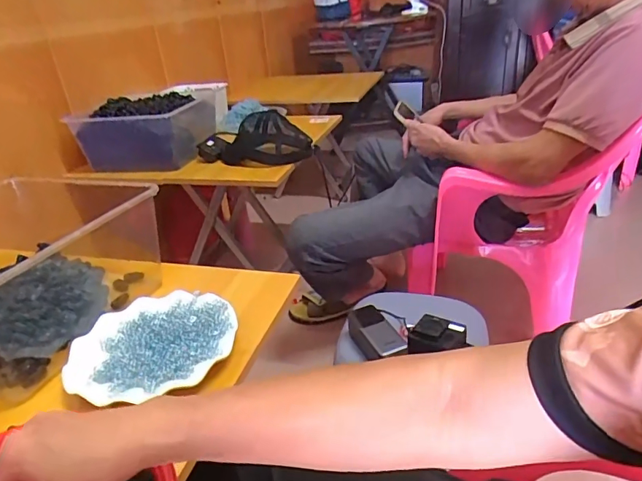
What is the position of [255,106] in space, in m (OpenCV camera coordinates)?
(-0.199, -0.408, 1.413)

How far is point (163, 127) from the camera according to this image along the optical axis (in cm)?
106.9

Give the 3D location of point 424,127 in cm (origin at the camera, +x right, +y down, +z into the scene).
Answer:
(25.4, -27.6, 113.5)

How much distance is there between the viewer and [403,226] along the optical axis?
42.13 inches

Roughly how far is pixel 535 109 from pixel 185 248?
3.613 ft

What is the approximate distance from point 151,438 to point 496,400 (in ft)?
0.749

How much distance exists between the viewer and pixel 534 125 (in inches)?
39.89

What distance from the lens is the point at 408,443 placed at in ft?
1.053

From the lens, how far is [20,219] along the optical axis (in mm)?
1078

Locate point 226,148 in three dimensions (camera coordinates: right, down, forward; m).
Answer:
(-0.256, -0.250, 1.258)

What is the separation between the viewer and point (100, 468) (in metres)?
0.305

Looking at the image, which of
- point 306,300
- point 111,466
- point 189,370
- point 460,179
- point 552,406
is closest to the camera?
point 552,406

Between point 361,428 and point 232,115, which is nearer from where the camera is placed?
point 361,428

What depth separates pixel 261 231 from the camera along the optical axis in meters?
1.960

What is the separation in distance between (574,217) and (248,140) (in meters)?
0.811

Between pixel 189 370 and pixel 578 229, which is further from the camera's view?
pixel 578 229

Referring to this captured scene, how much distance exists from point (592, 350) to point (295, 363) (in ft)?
3.284

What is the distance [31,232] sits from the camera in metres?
1.101

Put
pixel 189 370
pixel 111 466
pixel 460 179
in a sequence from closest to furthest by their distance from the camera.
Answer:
pixel 111 466 → pixel 189 370 → pixel 460 179

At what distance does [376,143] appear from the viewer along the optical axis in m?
1.467

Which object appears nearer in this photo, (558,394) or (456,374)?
(558,394)

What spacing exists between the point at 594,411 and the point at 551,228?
99.1cm

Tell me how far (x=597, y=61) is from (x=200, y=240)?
1172 mm
